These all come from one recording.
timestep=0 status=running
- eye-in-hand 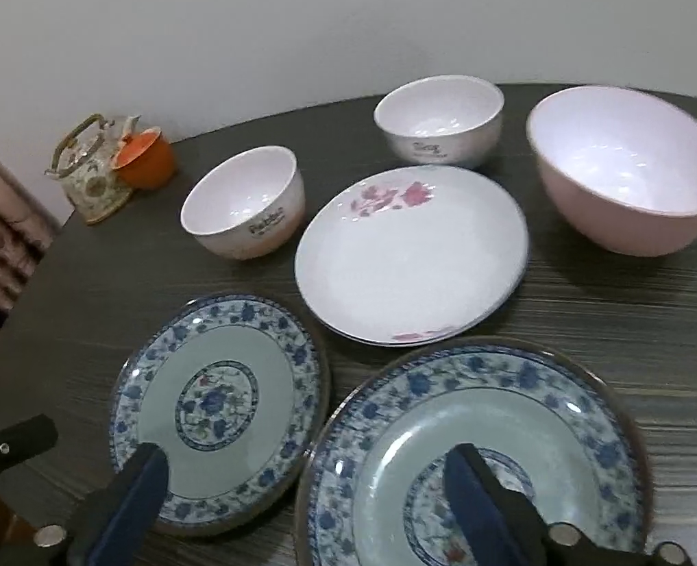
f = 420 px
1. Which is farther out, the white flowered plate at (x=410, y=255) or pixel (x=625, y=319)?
the white flowered plate at (x=410, y=255)
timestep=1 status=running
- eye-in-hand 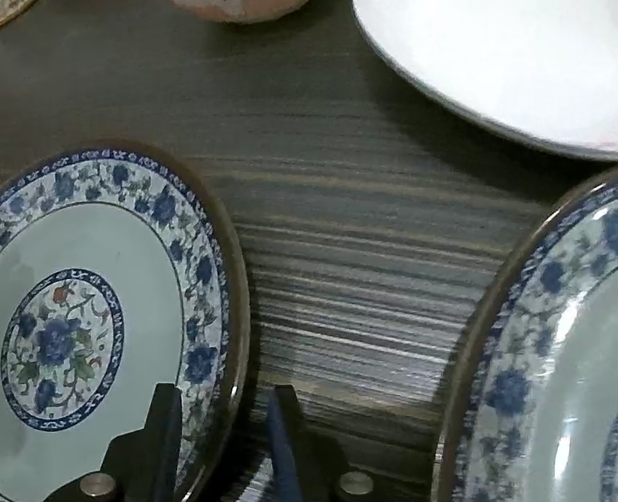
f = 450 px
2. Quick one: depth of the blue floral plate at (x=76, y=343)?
16.7 cm
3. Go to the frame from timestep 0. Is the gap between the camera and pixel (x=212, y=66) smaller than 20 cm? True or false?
false
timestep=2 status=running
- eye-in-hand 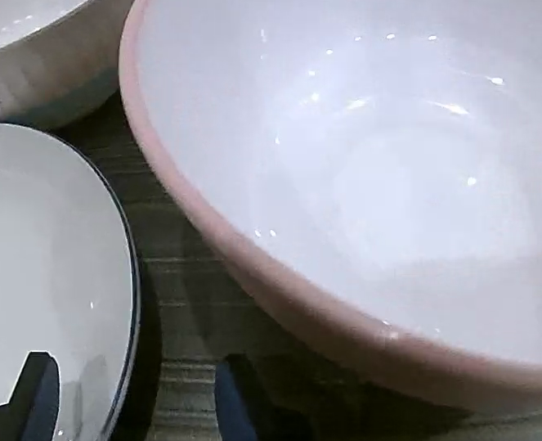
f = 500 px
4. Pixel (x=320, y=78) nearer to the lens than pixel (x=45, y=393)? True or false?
false
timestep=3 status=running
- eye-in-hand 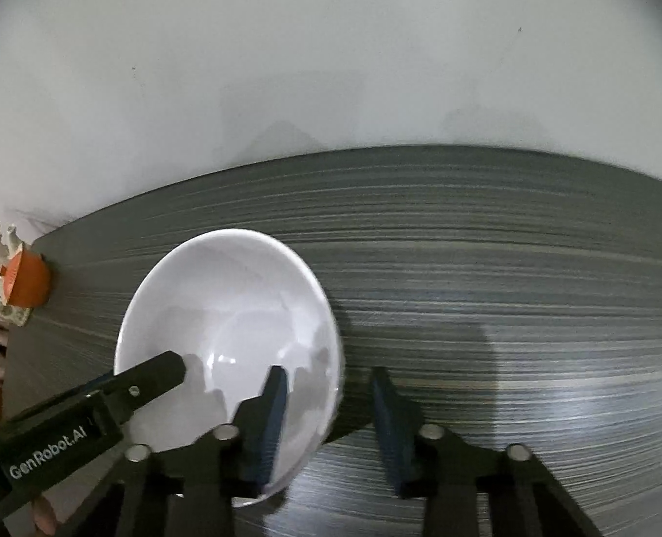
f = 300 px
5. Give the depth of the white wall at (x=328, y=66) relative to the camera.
14.3 cm
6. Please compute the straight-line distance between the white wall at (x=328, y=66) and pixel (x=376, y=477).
22.5 cm
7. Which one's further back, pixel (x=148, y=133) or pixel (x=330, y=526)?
pixel (x=148, y=133)
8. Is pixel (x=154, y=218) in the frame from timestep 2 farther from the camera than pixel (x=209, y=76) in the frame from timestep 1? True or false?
false
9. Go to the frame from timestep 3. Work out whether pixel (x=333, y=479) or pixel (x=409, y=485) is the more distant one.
pixel (x=333, y=479)
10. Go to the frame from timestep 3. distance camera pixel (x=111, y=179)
23.9 cm
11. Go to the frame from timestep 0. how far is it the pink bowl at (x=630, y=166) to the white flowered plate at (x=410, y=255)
20.4 cm
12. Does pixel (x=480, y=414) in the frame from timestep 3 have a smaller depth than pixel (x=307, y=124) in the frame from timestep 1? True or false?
true
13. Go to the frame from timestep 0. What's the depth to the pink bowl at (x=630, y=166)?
28.3 cm
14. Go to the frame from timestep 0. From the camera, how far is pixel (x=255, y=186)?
41.0 cm
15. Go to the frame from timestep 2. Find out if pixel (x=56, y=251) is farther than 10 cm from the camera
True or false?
true
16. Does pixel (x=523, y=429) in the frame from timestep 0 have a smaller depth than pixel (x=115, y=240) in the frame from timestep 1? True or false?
false
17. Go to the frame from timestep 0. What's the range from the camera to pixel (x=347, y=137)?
47.8 cm
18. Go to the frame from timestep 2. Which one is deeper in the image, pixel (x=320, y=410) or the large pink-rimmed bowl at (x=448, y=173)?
the large pink-rimmed bowl at (x=448, y=173)
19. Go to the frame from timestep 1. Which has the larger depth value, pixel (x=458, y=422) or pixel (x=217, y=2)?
pixel (x=217, y=2)
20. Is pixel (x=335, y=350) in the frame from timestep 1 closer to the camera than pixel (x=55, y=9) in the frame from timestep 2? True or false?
true
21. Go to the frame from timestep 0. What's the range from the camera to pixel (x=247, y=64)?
52.2 cm
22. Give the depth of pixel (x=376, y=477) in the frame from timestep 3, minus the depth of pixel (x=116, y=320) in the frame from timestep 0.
-28.3 cm
